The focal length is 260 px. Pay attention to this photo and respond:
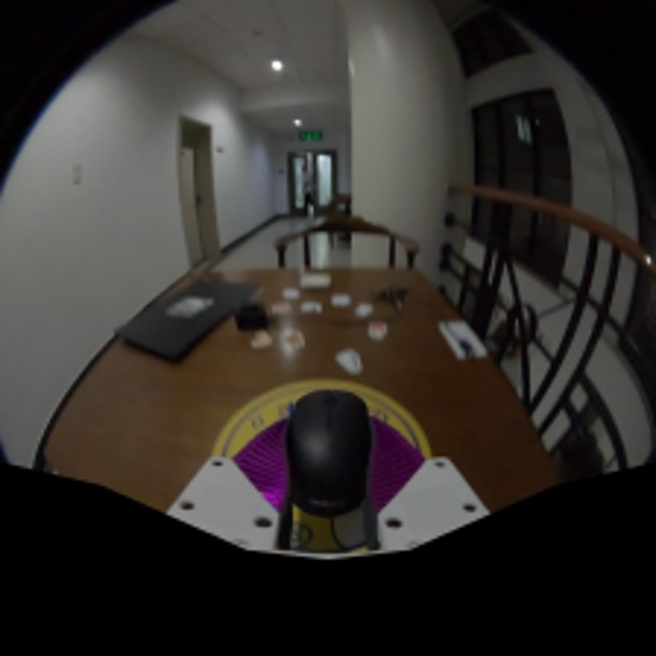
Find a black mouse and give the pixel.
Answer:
[329, 452]

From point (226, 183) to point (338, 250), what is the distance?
86.03 inches

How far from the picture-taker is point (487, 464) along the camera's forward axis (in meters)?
0.20

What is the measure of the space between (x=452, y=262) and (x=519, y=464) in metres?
1.53

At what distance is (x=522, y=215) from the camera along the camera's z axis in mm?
3169

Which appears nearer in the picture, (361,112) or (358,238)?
(361,112)

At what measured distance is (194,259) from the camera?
3.20m

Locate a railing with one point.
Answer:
(572,294)

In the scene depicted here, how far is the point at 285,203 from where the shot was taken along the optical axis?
6392mm

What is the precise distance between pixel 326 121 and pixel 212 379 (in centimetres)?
645.6

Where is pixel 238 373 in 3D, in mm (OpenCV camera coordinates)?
(-126, 65, 340)

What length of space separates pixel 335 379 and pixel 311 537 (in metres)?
0.20

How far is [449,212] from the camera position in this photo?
1.34 m

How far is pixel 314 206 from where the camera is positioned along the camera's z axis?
6.49m

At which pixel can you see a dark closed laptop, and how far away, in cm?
(177, 317), 45.3 cm

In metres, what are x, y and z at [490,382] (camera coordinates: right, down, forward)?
(0.232, 0.079, 0.308)

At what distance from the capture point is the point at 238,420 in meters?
0.27

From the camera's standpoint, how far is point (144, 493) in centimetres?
16.2

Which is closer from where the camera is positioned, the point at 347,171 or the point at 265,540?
the point at 265,540

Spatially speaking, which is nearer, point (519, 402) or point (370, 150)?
point (519, 402)

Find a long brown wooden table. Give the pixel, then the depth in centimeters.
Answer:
(177, 396), 29.2 centimeters
